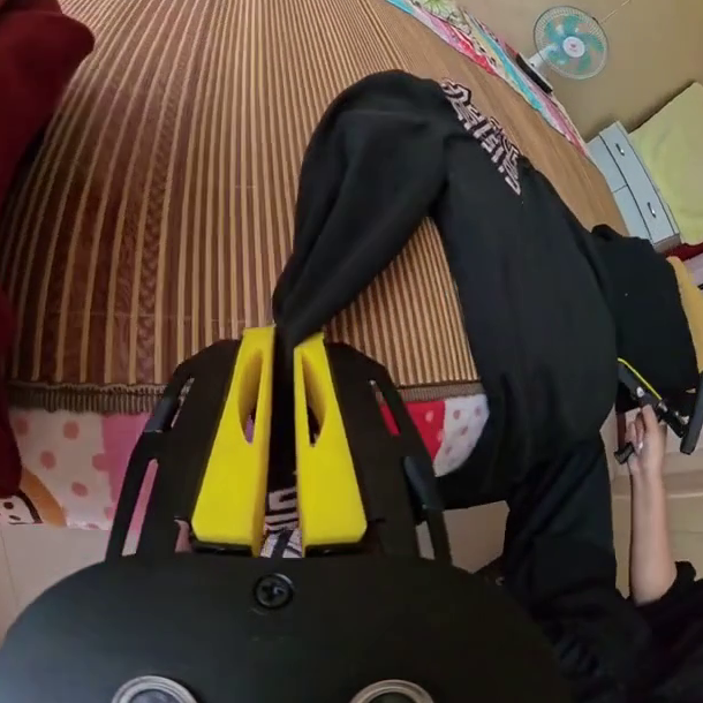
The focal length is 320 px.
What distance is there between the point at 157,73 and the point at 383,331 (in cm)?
33.3

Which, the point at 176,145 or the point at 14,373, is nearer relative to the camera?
the point at 14,373

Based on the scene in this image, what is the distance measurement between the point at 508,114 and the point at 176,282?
3.171 ft

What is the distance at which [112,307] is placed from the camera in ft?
0.544

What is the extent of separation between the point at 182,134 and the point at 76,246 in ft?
0.438

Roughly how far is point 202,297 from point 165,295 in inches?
0.98

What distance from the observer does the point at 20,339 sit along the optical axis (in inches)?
5.06

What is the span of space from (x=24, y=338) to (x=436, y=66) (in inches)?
32.79

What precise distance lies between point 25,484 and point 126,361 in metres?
0.106

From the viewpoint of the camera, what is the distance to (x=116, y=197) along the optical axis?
0.175 metres

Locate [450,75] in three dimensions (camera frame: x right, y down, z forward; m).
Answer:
(0.253, -0.607, 0.562)

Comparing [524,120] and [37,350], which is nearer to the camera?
[37,350]

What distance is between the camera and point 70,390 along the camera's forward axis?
0.474 ft

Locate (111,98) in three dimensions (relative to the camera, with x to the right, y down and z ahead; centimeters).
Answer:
(-20.2, -22.7, 17.9)

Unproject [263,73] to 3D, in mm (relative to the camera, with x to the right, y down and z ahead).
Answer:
(-83, -307, 269)

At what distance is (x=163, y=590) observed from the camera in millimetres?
40

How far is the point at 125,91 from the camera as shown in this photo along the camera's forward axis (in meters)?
0.187

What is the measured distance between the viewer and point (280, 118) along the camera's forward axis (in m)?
0.263

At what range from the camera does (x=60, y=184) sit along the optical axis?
0.499ft

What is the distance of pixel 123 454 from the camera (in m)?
0.160

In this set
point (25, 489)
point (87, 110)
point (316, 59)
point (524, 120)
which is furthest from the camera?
point (524, 120)

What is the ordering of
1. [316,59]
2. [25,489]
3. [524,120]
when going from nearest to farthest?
[25,489] < [316,59] < [524,120]

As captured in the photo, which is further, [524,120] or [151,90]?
[524,120]
